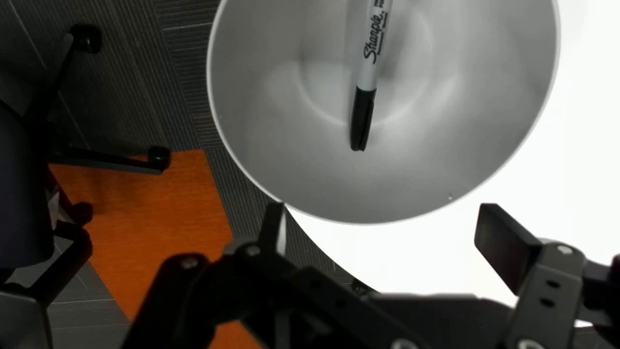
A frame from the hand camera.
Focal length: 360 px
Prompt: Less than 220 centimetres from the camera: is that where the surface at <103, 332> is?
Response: Yes

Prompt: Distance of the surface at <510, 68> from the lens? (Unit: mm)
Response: 195 millimetres.

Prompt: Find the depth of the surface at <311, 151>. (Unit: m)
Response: Around 0.242 metres.

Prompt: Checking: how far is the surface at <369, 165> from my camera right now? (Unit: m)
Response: Estimated at 0.248 metres.

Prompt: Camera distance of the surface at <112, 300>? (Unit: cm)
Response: The surface at <112, 300> sits about 153.4 centimetres away.

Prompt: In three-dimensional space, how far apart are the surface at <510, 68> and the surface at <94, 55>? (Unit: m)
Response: Estimated: 1.058 metres.

